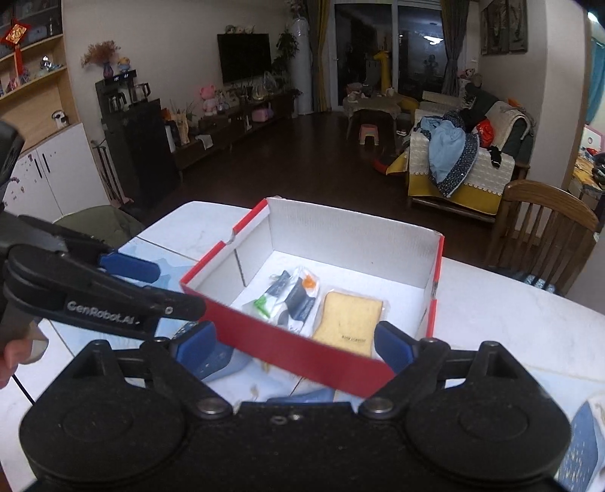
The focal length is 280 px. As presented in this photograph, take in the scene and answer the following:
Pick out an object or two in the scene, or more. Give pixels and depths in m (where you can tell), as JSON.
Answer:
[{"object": "dark floor", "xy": [302, 162], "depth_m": 2.662}, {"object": "glass doors", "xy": [385, 49]}]

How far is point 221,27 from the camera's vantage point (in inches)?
97.65

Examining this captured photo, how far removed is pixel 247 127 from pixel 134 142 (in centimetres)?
169.5

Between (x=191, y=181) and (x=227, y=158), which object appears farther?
(x=227, y=158)

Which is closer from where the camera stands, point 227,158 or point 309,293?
point 309,293

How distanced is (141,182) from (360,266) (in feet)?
7.42

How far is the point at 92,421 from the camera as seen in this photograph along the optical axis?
41mm

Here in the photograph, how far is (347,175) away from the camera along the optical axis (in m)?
2.39

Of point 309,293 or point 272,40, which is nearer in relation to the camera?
point 309,293

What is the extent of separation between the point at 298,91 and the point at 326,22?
133.9 cm

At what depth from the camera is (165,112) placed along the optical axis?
225.8 cm

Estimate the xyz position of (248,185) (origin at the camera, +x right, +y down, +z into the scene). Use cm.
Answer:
(-41.5, -63.3, 236.6)

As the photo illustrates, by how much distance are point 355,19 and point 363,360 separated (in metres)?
5.00

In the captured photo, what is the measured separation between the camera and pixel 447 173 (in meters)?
1.44

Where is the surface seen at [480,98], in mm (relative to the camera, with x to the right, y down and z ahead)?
(1839, -1596, 2039)

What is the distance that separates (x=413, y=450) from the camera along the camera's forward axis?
41 mm

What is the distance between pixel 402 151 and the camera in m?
1.94

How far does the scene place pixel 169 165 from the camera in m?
2.30
